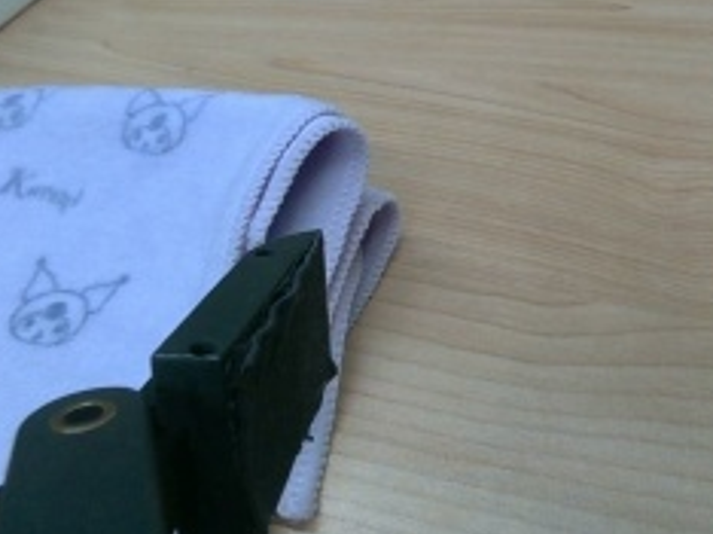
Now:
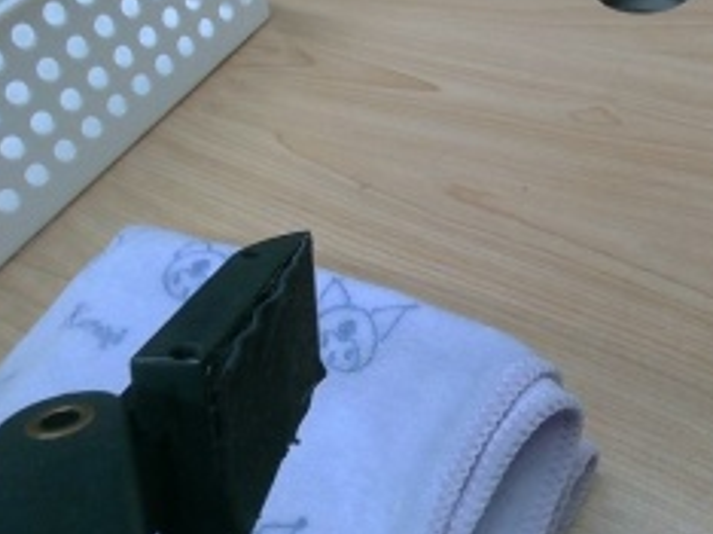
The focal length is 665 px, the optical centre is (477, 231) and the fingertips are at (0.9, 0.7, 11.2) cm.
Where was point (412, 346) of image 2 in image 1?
[218, 120]
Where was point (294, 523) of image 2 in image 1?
[116, 280]
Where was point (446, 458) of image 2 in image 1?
[246, 183]
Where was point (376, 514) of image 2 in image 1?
[190, 255]
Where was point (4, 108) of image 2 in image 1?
out of view
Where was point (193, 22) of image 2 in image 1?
out of view
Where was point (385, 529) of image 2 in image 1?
[200, 264]
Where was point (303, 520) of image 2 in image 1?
[125, 276]
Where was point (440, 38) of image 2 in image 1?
out of view
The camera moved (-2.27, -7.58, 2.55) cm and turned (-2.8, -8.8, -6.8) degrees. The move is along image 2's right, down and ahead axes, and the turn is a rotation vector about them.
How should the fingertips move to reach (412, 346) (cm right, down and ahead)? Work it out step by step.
In image 1: (218, 120)
Lens distortion: small
With the camera's turn undone = (218, 120) rotated by (2.8, 8.8, 6.8) degrees = (344, 69)
Disparity in y = 69 - 346 = -277 px
Pixels from centre = 69 - 231 = -162 px
Depth = (focal length · move down - pixels from centre · move ahead) / disparity = (665 · (-7.58) - (-162) · 2.55) / (-277) = (-5040.7 - (-413.1)) / (-277) = -4627.6 / (-277) = 16.7 cm
Right of the camera = (x - centre x) · depth / focal length = (412 - 477) · 16.7 / 665 = -1.6 cm
Down from the camera = (y - centre y) · depth / focal length = (346 - 231) · 16.7 / 665 = 2.9 cm
Offset = (right, down, depth) - fingertips = (-1.6, 2.9, 16.7) - (0.9, 0.7, 11.2) = (-2.5, 2.2, 5.5) cm
Between the fingers? no
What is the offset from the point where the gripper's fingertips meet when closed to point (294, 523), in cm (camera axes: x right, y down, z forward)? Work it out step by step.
In image 1: (116, 280)
Lens distortion: small
With the camera's turn undone = (116, 280) rotated by (2.8, 8.8, 6.8) degrees = (238, 211)
Disparity in y = 211 - 523 = -312 px
Pixels from centre = 211 - 231 = -20 px
Depth = (focal length · move down - pixels from centre · move ahead) / disparity = (665 · (-7.58) - (-20) · 2.55) / (-312) = (-5040.7 - (-51)) / (-312) = -4989.7 / (-312) = 16.0 cm
Right of the camera = (x - centre x) · depth / focal length = (294 - 477) · 16.0 / 665 = -4.4 cm
Down from the camera = (y - centre y) · depth / focal length = (523 - 231) · 16.0 / 665 = 7.0 cm
Offset = (right, down, depth) - fingertips = (-4.4, 7.0, 16.0) - (0.9, 0.7, 11.2) = (-5.3, 6.3, 4.8) cm
Between the fingers? no
